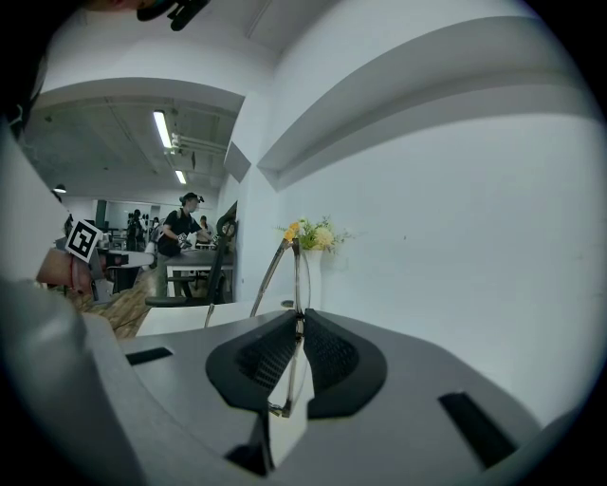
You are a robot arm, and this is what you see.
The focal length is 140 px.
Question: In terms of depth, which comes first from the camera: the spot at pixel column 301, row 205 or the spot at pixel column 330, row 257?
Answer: spot at pixel column 330, row 257

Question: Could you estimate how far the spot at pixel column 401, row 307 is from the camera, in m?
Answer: 0.303

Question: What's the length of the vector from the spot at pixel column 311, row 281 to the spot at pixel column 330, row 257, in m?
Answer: 0.126

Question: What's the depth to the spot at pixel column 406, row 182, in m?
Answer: 0.310

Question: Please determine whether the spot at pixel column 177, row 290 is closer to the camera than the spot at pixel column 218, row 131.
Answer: yep

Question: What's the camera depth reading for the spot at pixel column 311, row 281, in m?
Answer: 0.442

